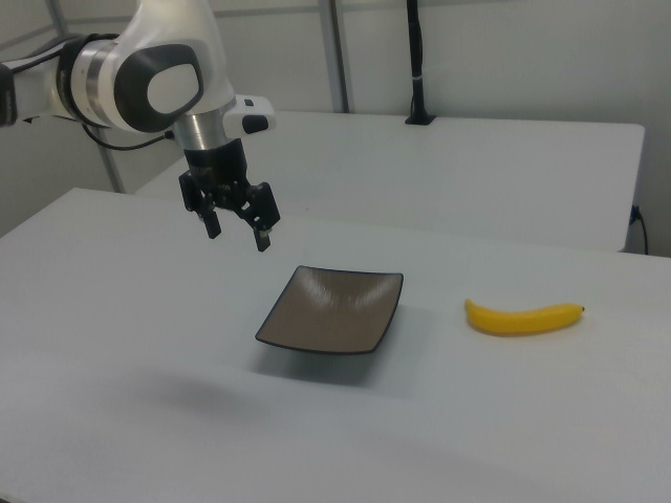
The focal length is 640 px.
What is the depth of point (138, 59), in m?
0.661
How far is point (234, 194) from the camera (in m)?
0.848
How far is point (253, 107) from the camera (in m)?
0.795
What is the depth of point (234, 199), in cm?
85.4
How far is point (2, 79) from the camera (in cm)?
65.4
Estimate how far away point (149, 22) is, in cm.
68.5
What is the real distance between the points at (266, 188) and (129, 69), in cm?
24.2
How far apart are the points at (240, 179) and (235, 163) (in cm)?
2.4
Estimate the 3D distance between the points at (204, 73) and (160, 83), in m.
0.078
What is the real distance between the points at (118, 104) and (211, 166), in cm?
16.6
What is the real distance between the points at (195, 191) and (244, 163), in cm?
10.6
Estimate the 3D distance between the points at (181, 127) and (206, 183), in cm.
8.4
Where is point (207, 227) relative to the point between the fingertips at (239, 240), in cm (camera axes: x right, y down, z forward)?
-4.8, -1.8, 0.4
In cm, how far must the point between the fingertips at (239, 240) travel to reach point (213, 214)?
5.5
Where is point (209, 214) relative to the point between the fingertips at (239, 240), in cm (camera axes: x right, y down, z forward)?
-4.4, -3.8, -0.1
